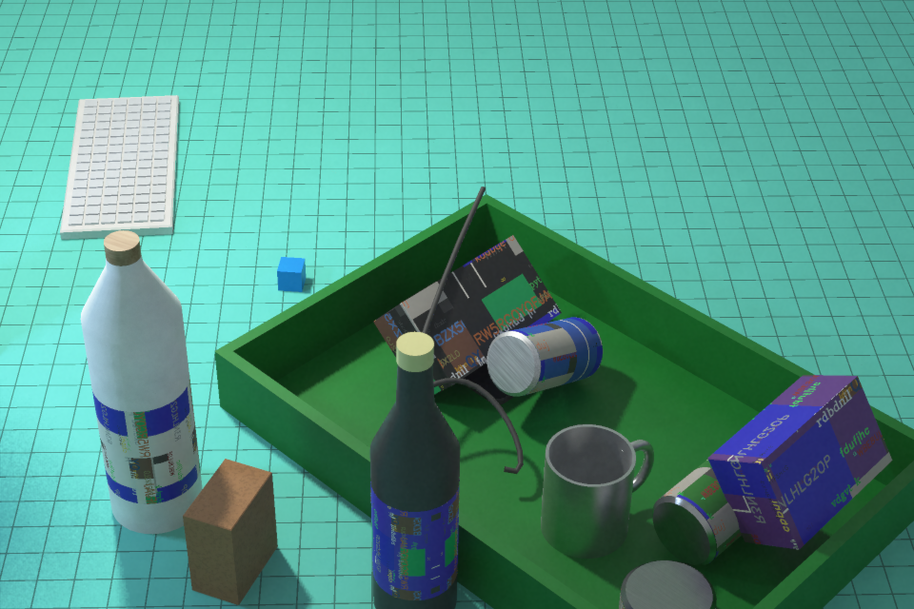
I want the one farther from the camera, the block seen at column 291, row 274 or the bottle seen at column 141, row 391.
the block

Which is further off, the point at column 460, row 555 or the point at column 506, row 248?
the point at column 506, row 248

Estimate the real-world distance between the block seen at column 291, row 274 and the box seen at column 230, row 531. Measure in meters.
about 0.47m

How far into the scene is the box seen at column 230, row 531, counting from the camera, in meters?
about 1.40m

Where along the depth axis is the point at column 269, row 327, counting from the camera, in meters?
about 1.66m

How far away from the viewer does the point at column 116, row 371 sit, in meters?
about 1.41m

